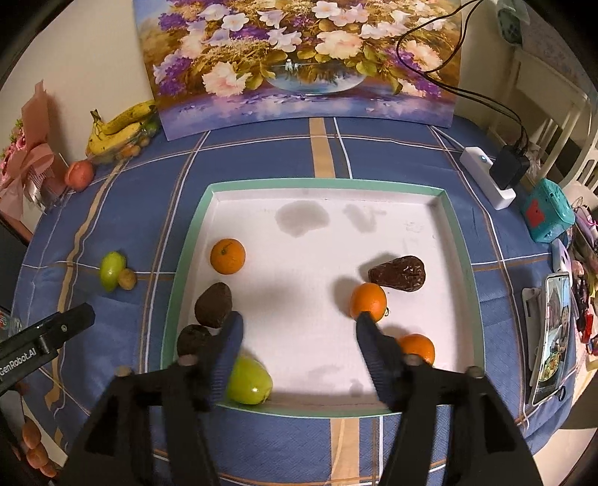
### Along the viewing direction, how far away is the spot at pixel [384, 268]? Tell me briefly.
The camera is separated from the spot at pixel [384, 268] by 197 mm.

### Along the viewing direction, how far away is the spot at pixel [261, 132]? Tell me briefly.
The camera is separated from the spot at pixel [261, 132] by 337 mm.

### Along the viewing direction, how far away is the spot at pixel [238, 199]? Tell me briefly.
The camera is separated from the spot at pixel [238, 199] by 267 mm.

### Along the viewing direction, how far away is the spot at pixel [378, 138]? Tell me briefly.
The camera is separated from the spot at pixel [378, 138] by 313 mm.

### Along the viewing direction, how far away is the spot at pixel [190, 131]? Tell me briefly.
The camera is separated from the spot at pixel [190, 131] by 361 mm.

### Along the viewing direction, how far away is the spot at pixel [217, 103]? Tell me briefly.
The camera is separated from the spot at pixel [217, 103] by 324 mm.

